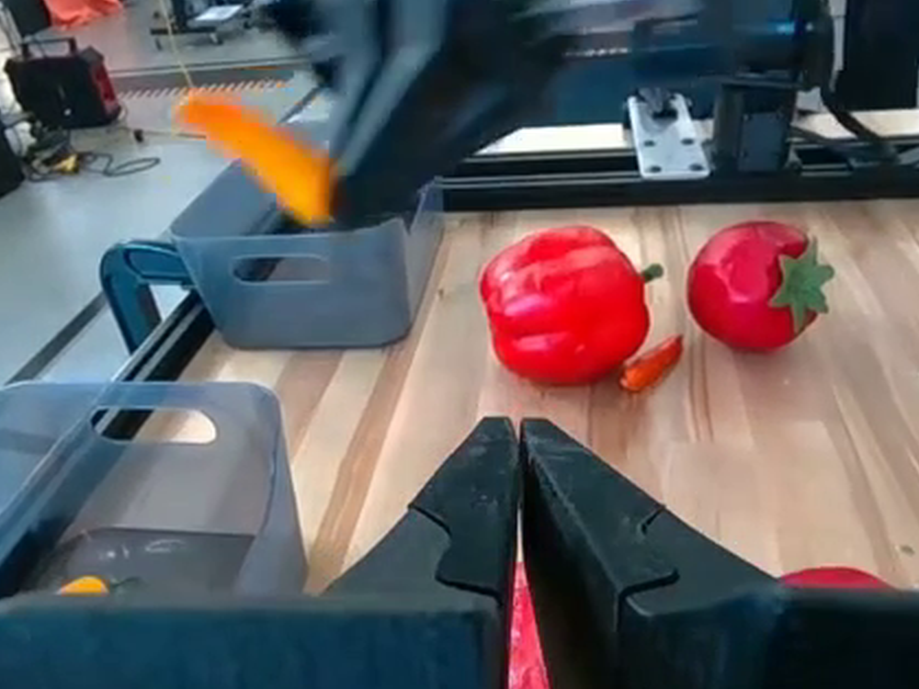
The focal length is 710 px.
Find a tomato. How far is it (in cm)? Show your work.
Pixel: (755, 279)
Opposite edges: (707, 330), (807, 238)
Apparent size = sqrt((807 - 707)^2 + (330 - 238)^2) = 136 px
True size: about 6.7 cm
Depth = focal length * true size / apparent size = 710 * 6.7 / 136 = 35.0 cm
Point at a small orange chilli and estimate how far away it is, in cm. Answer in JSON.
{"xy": [650, 367], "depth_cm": 36.9}
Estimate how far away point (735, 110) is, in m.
0.506
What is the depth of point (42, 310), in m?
2.326
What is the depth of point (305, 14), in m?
0.263
